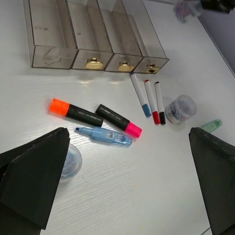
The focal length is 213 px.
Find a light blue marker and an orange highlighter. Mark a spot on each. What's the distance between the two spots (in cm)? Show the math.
Light blue marker: at (104, 136), depth ≈ 41.1 cm
Orange highlighter: at (75, 112), depth ≈ 40.1 cm
Offset in the image plane ≈ 7.1 cm
Depth offset = 41.1 - 40.1 = 1.0 cm
Total distance = √(offset in the image plane² + depth offset²) = √(7.1² + 1.0²) = 7.2 cm
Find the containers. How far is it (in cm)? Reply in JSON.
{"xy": [86, 34], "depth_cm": 53.1}
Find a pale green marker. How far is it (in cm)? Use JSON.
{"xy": [211, 125], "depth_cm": 58.4}
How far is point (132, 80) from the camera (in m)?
0.532
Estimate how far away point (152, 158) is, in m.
0.457
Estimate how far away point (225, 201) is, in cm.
9.0
